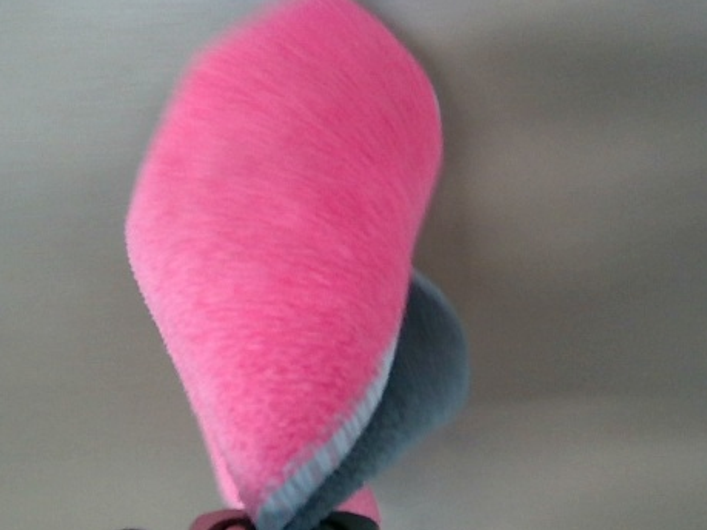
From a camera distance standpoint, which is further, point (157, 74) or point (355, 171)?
point (157, 74)

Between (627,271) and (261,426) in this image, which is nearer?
(261,426)

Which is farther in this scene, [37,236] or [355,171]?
[37,236]

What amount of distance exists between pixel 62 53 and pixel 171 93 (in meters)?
0.04

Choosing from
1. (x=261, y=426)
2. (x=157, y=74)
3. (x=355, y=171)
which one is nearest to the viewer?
(x=261, y=426)

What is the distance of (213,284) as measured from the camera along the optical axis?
5.21 inches

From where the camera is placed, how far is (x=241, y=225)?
13.7cm

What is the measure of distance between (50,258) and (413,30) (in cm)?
14.4

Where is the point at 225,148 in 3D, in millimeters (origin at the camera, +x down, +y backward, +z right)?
(-28, -145, -31)

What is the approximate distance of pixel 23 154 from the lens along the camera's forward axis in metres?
0.19

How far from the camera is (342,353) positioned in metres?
0.12

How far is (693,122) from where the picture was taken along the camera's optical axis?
16.8cm

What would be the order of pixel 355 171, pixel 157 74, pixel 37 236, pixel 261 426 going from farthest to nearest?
pixel 37 236 → pixel 157 74 → pixel 355 171 → pixel 261 426

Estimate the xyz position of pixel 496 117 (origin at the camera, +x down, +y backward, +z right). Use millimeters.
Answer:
(-42, -172, 41)

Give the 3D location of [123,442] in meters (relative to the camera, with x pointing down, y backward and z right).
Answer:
(0.072, -0.236, -0.093)

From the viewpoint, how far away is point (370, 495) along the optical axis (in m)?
0.22

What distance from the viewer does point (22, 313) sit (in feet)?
0.71

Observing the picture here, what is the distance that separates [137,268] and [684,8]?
157 millimetres

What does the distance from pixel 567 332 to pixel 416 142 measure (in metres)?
0.09

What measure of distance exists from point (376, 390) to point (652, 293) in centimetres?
11.0

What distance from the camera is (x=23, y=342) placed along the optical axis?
22.2 cm

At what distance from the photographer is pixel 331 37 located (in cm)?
15.5

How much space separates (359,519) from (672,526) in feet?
0.52
